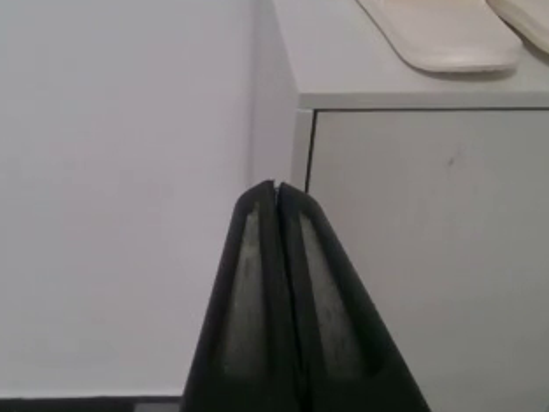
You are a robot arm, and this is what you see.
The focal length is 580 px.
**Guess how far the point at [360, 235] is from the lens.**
32.7 cm

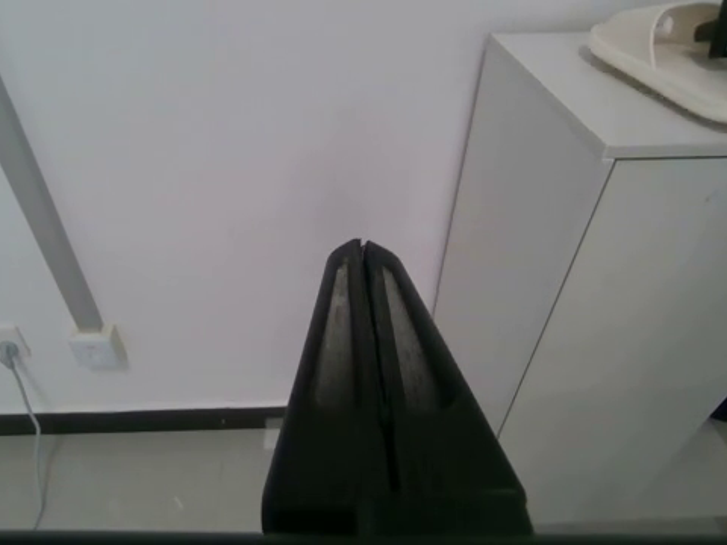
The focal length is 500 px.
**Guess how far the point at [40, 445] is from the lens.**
79.5 cm

